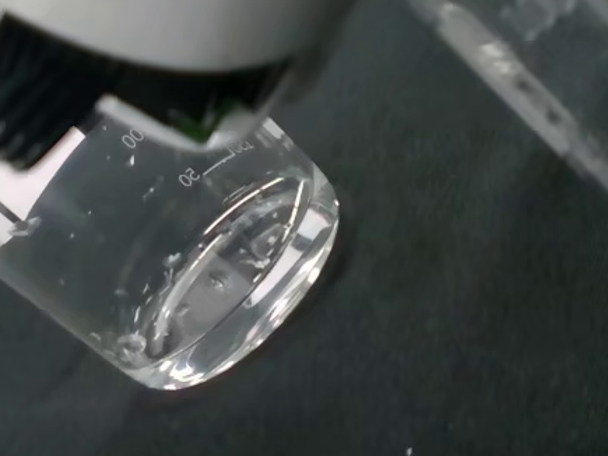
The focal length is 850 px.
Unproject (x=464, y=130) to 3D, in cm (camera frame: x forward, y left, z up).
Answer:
(17.5, -3.3, 2.0)

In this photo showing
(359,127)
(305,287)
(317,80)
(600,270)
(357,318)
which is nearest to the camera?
(600,270)

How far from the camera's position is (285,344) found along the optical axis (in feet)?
0.540

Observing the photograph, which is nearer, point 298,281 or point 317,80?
point 298,281

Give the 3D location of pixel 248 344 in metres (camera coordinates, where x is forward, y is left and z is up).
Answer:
(0.172, 0.011, -0.023)

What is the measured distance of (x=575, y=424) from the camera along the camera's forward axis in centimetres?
10.2

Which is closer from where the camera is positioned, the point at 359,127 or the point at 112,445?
the point at 112,445

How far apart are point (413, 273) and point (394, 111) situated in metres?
0.070

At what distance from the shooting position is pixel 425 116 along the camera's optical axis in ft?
0.637

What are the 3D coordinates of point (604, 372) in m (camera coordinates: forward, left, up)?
(0.104, -0.036, -0.018)

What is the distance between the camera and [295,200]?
19.1 cm

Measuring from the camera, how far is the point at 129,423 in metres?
0.190

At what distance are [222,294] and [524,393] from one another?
8.5 centimetres

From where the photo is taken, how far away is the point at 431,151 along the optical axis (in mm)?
179

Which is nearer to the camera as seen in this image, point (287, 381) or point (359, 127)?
point (287, 381)

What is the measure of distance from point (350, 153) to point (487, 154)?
5.4 centimetres

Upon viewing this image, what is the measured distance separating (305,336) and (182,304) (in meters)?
0.037

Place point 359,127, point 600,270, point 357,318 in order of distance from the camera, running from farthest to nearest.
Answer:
point 359,127 > point 357,318 > point 600,270

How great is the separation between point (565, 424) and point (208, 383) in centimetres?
8.9

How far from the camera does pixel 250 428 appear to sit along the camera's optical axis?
152mm

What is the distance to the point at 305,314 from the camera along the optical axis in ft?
0.550

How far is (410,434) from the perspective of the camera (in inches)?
4.78
